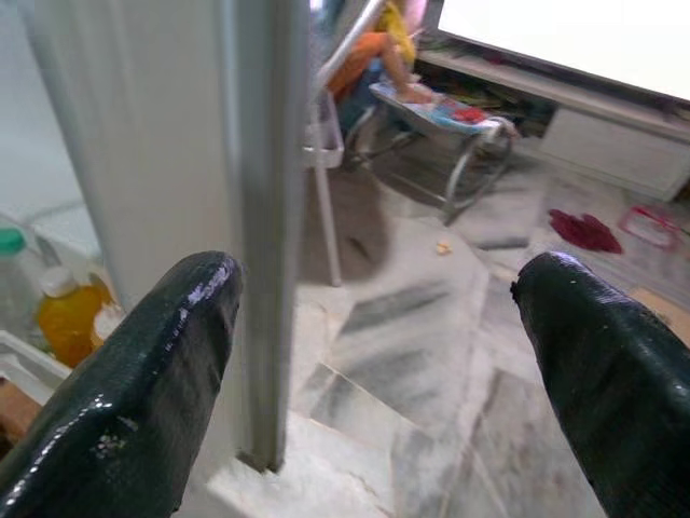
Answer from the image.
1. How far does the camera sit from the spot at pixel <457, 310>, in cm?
About 112.7 cm.
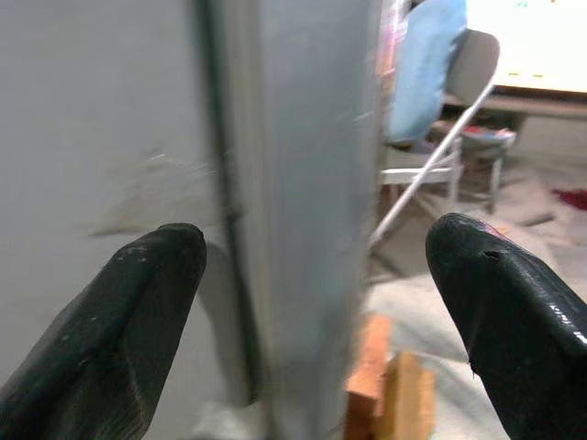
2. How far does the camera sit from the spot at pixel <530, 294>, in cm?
About 6.4 cm.
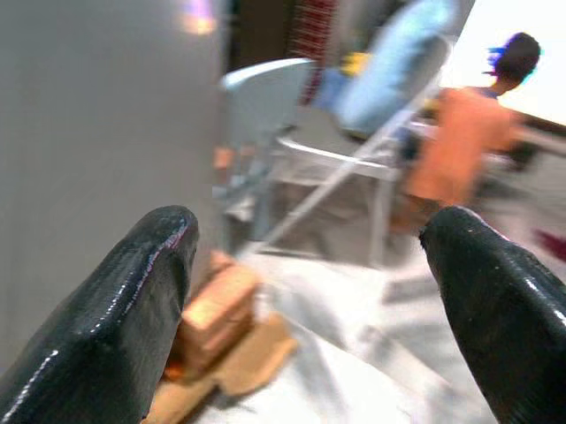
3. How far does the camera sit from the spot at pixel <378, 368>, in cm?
About 90.8 cm.
